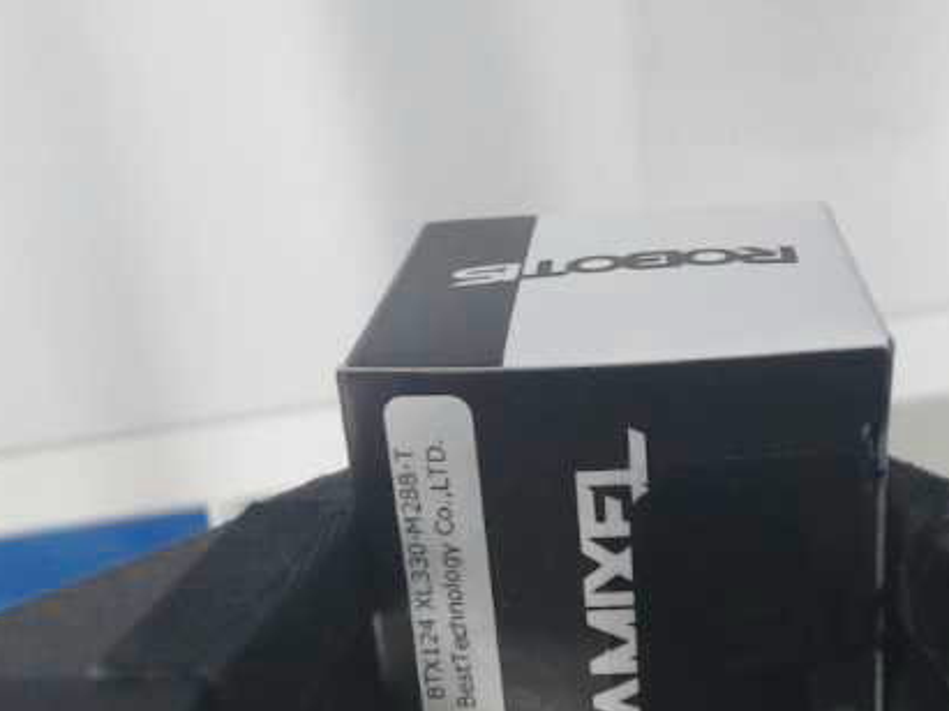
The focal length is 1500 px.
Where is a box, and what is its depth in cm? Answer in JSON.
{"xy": [615, 416], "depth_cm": 12.2}
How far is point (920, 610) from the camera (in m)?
0.112
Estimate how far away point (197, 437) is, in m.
0.273
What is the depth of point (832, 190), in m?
0.252
